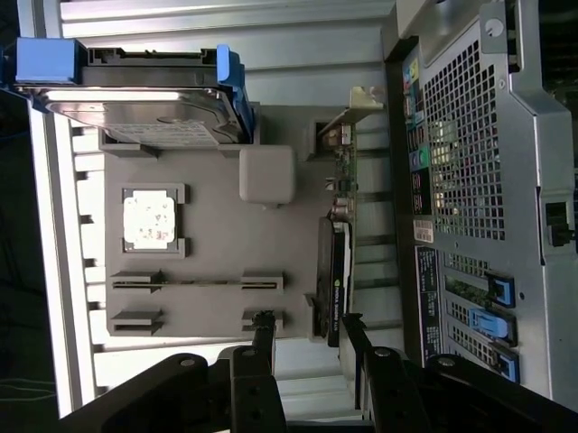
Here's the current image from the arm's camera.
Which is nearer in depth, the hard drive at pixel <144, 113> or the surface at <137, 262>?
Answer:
The hard drive at pixel <144, 113>.
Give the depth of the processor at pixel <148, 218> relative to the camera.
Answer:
30.1 cm.
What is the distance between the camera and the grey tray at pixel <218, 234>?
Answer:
31.8 cm.
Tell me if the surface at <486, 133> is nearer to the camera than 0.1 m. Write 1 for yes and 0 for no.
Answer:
0
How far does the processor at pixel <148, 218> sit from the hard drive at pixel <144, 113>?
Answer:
12.8 cm.
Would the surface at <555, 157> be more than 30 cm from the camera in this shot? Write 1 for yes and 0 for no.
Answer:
0
